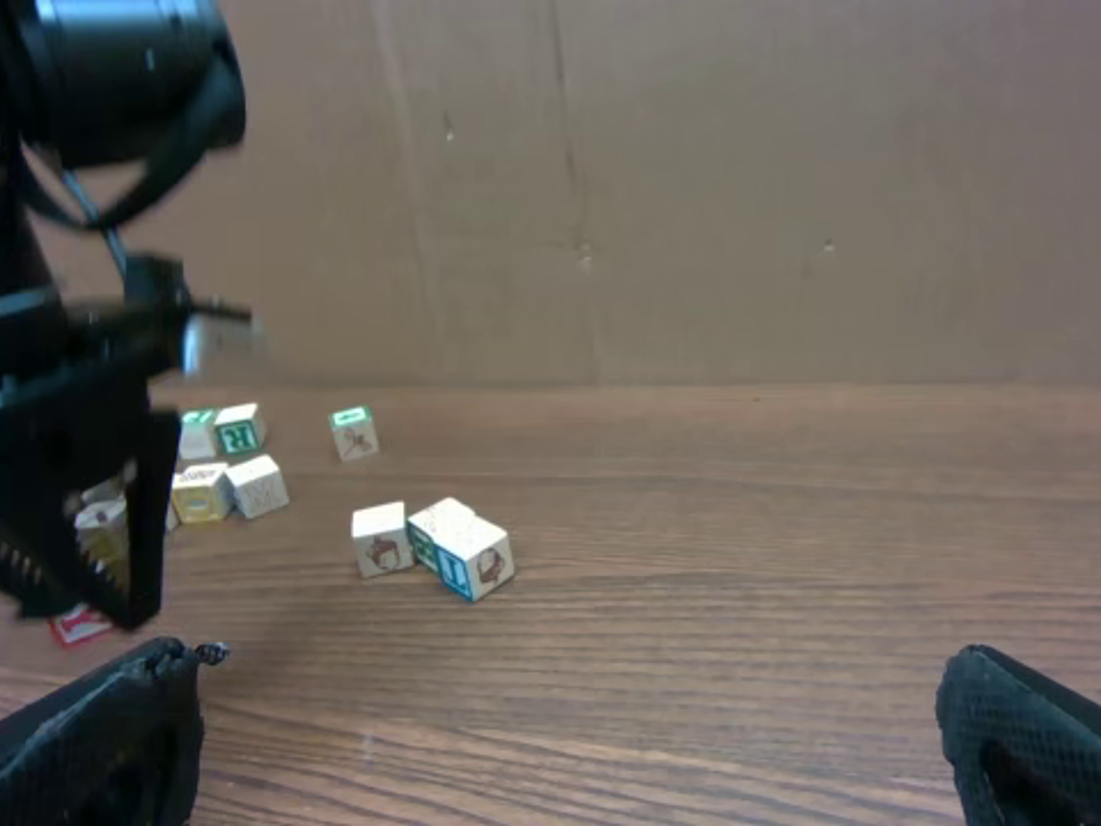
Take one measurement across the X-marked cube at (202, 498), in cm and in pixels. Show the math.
Actual span ≈ 3.8 cm
Endpoints: (198, 467), (205, 522)
Apparent span = √((205 − 198)² + (522 − 467)²) = 55 px
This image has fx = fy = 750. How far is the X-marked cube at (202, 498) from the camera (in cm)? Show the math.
Distance = focal length × actual span ÷ apparent span = 750 × 3.8 ÷ 55 = 51.8 cm
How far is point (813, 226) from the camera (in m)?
0.559
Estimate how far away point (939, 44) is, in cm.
48.9
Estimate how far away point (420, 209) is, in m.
0.632
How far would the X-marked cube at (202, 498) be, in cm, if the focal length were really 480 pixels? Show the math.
Distance = focal length × actual span ÷ apparent span = 480 × 3.8 ÷ 55 = 33.2 cm
